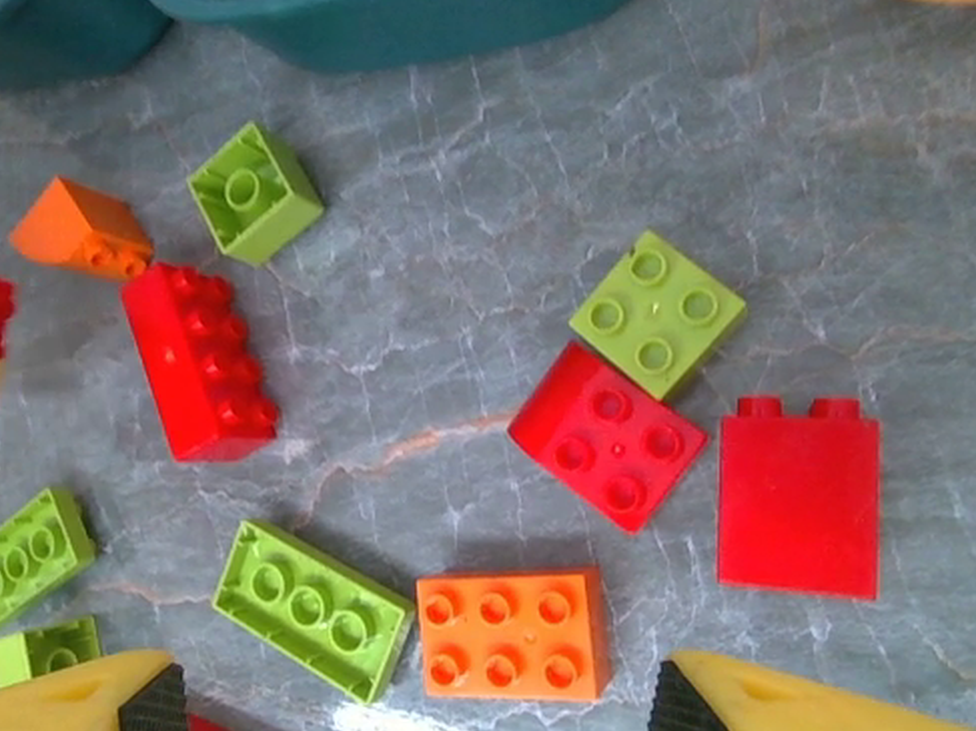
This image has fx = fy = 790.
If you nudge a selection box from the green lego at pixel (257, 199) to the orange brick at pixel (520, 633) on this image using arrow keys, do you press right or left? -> right
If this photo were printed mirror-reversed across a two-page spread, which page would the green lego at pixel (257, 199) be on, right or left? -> right
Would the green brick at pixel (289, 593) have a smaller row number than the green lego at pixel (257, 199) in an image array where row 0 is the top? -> no
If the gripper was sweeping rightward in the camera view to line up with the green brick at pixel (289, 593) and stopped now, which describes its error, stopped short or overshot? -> overshot
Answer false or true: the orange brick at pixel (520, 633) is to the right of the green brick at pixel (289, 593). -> true
